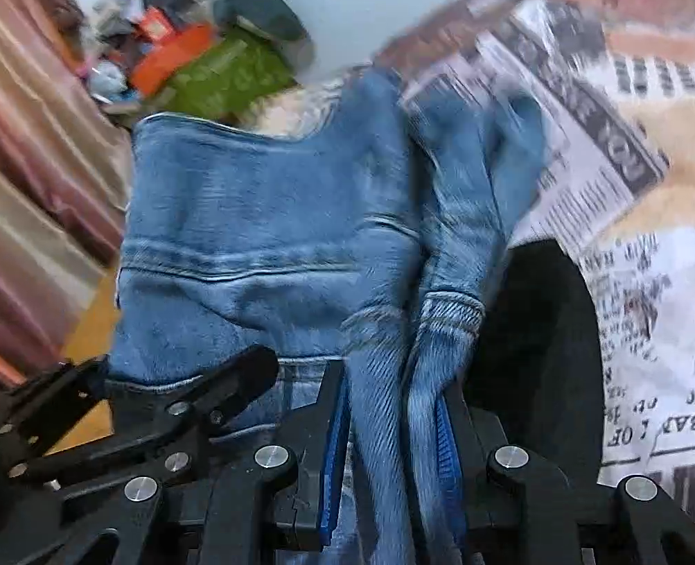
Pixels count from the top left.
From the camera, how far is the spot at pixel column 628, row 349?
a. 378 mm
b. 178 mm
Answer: b.
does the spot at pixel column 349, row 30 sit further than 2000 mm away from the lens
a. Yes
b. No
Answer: b.
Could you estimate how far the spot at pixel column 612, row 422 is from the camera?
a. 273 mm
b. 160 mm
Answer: b.
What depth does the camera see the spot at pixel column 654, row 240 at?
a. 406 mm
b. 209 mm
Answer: b.
